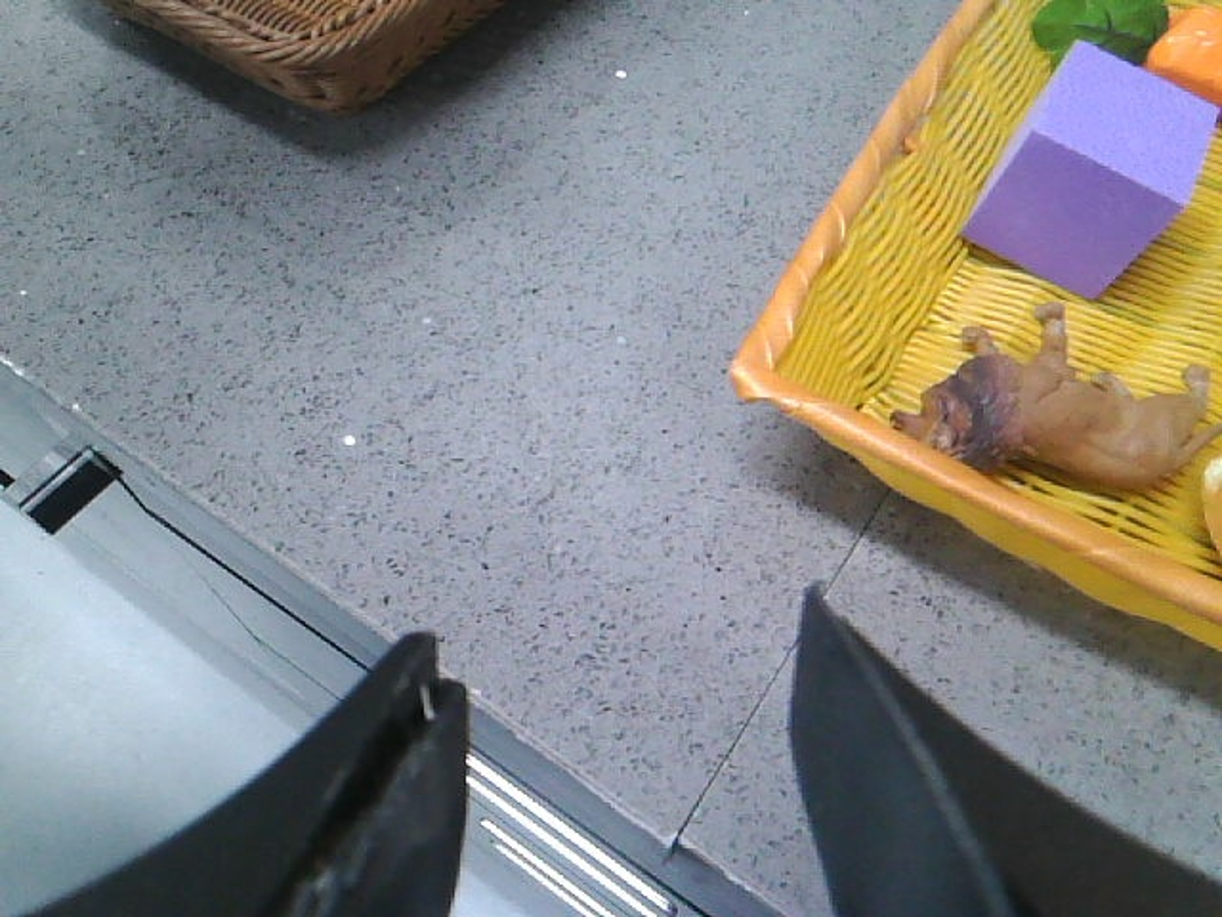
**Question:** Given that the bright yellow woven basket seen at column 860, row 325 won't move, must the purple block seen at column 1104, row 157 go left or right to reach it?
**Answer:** Left

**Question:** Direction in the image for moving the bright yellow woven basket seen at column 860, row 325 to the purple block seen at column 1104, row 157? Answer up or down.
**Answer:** Up

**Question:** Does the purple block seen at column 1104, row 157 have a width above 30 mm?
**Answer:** Yes

